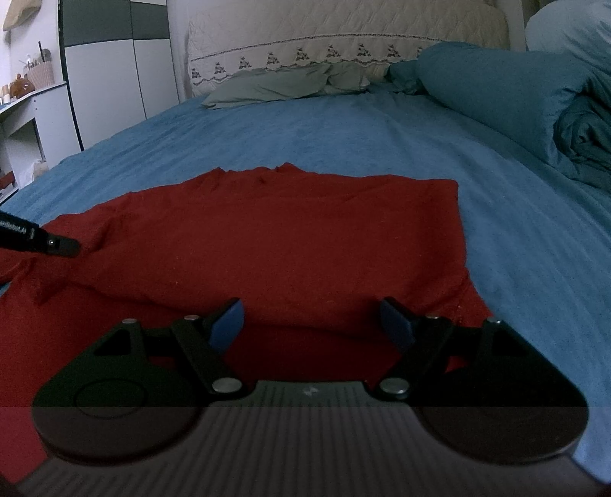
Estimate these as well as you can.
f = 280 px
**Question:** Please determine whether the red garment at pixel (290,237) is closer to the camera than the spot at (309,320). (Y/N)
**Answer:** N

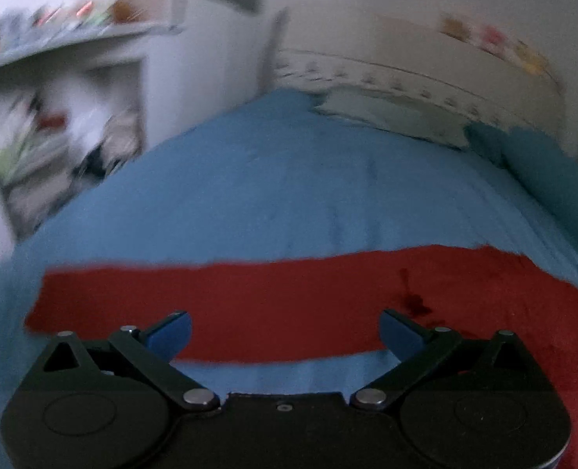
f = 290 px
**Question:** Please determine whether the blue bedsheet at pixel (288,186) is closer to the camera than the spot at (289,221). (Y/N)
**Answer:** N

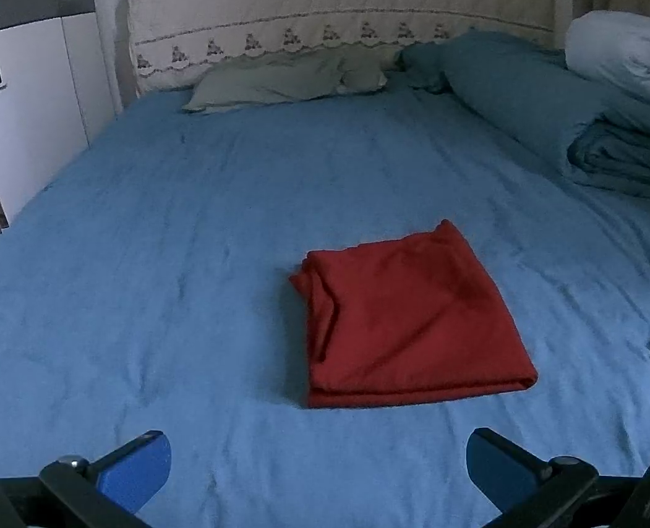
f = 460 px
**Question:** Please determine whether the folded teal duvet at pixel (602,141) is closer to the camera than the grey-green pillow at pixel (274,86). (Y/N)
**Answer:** Y

